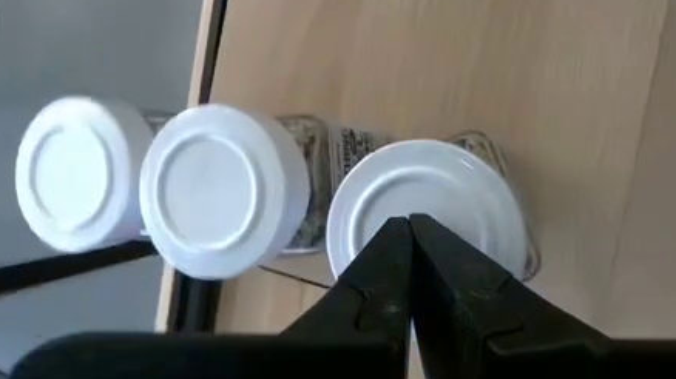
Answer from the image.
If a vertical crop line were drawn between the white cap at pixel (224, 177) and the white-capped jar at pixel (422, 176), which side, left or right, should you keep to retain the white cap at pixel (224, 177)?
left
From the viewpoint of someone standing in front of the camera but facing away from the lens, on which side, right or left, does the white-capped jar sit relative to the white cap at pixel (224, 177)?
right
